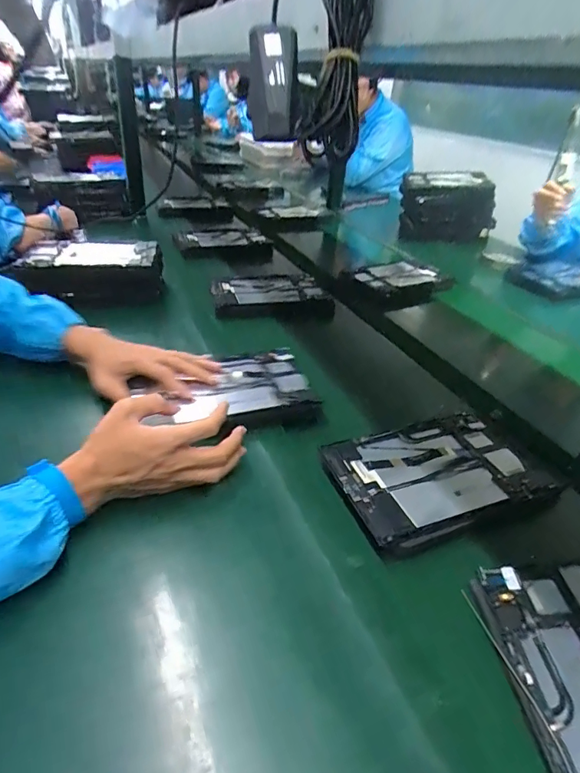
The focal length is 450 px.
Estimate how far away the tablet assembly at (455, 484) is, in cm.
53.1
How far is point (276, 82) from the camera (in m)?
0.308
